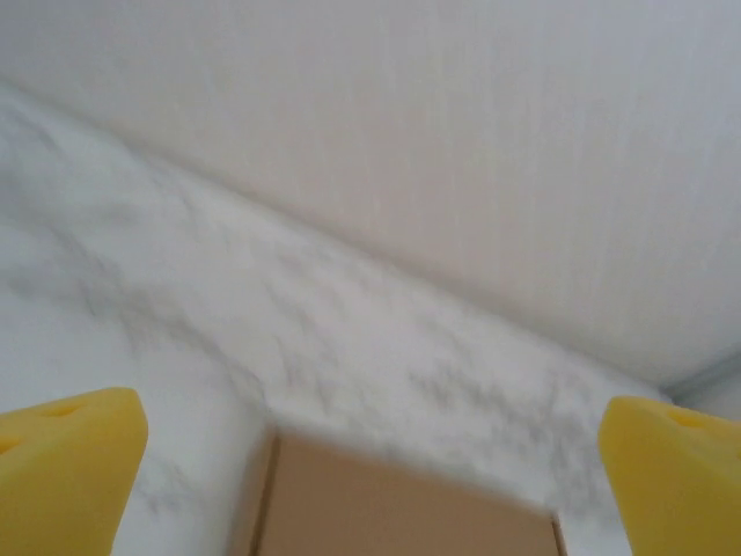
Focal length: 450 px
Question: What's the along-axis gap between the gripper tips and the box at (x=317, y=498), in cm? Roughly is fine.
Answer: 13 centimeters

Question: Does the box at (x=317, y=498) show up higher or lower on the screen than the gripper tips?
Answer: lower

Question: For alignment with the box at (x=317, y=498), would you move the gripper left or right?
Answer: left

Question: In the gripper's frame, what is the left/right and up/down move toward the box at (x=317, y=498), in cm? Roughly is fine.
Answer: left: 4 centimeters, down: 22 centimeters

